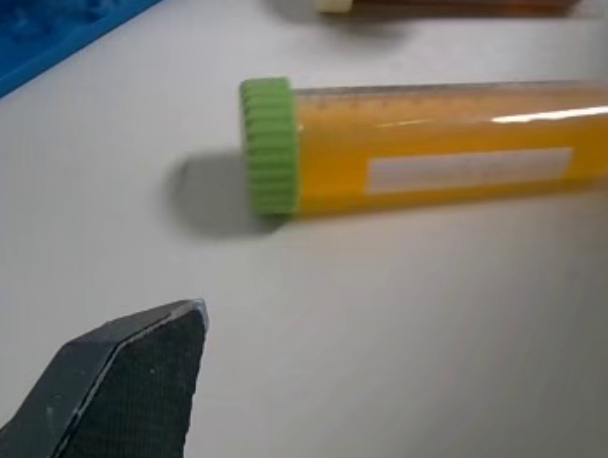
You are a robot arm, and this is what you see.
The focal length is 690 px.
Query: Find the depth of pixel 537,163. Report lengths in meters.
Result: 0.180 m
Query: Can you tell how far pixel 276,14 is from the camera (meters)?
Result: 0.254 m
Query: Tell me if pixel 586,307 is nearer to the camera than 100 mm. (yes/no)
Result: No
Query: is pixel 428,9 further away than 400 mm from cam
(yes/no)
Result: No
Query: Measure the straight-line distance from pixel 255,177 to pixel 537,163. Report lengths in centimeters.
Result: 7.5 cm
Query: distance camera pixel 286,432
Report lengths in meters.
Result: 0.138 m
